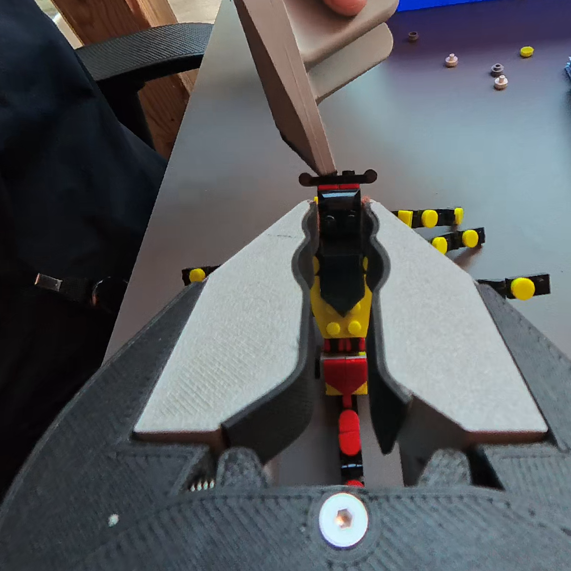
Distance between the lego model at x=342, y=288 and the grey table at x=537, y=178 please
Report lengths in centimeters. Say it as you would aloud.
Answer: Fourteen centimetres
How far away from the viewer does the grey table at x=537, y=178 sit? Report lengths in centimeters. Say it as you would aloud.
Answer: Nineteen centimetres
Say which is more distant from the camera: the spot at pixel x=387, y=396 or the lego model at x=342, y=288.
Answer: The lego model at x=342, y=288
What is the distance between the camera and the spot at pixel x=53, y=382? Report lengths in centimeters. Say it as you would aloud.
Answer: Twenty-nine centimetres
